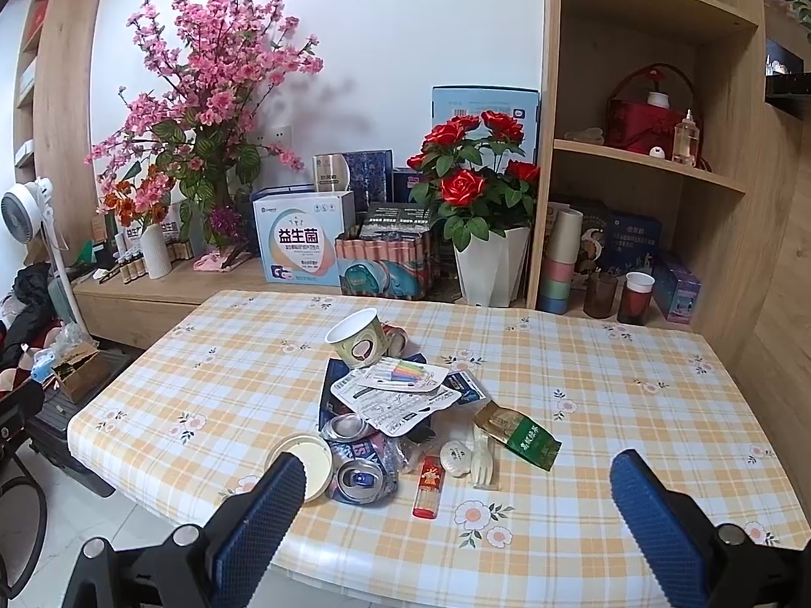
<question>Which is at a greater distance from the camera, the crushed can or the paper cup?</question>
<answer>The paper cup</answer>
<question>Which is at a greater distance from the camera, the wooden counter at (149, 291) or the green tea packet?</question>
<answer>The wooden counter</answer>
<question>Which is at a greater distance from the camera, the dark blue box or the red lighter?</question>
<answer>The dark blue box</answer>
<question>Which is at a greater distance from the camera, the small round white lid or the table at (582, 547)?</question>
<answer>The small round white lid</answer>
<question>The dark blue box at (330, 396) is how far from the small round white lid at (455, 451) in inches?</question>
<answer>7.3 in</answer>
<question>The green tea packet, length end to end in inches?</question>
<answer>4.5 in</answer>
